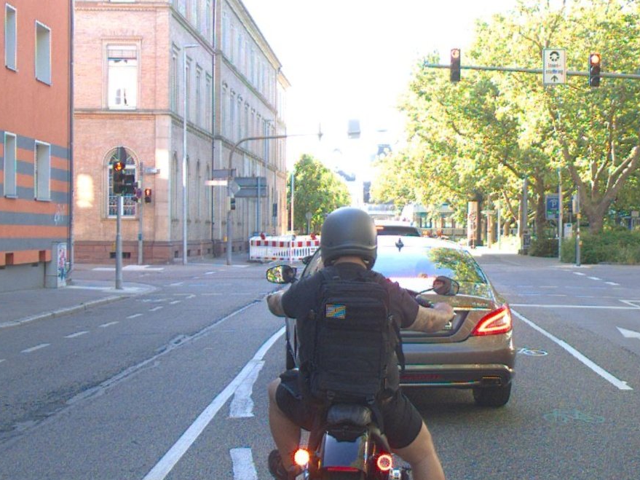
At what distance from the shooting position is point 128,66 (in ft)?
161

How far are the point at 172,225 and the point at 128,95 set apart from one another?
830 centimetres

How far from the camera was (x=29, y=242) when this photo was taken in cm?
2820

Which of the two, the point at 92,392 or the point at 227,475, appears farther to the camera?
the point at 92,392

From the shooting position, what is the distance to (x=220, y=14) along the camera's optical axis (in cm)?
6109

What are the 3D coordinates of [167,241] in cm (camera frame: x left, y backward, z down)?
(622, -4869, 5)

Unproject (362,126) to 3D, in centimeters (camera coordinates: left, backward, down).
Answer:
(-188, -5191, -477)

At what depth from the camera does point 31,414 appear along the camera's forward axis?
1036 cm

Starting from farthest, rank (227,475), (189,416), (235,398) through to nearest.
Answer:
(235,398) → (189,416) → (227,475)

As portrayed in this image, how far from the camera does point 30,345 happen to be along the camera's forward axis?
16.4m

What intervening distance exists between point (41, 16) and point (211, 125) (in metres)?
31.3

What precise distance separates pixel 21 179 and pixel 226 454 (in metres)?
20.5

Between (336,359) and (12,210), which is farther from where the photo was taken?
(12,210)

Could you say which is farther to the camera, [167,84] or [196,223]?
[196,223]

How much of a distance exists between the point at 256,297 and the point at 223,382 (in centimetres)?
1535

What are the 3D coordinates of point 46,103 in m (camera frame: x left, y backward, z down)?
(6.70, -29.46, -3.21)

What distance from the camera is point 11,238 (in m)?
26.9

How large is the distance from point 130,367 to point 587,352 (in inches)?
224

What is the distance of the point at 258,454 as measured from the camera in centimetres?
817

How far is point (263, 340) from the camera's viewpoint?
16.5 metres

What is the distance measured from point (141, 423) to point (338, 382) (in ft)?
16.4

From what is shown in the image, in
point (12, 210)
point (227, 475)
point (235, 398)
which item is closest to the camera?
point (227, 475)

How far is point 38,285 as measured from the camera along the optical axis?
29.6 metres
